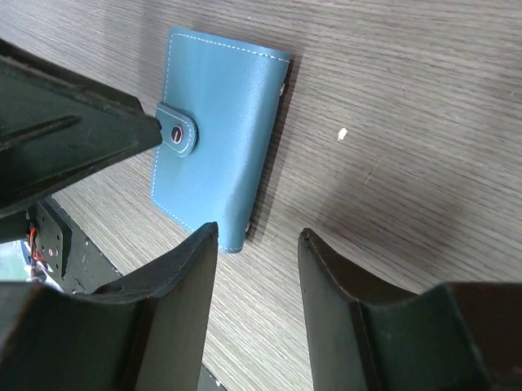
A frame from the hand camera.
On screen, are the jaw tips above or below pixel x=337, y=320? above
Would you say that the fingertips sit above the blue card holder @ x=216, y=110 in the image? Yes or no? no
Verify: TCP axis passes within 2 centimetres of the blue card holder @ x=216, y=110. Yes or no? no
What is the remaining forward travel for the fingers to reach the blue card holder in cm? around 4.7 centimetres
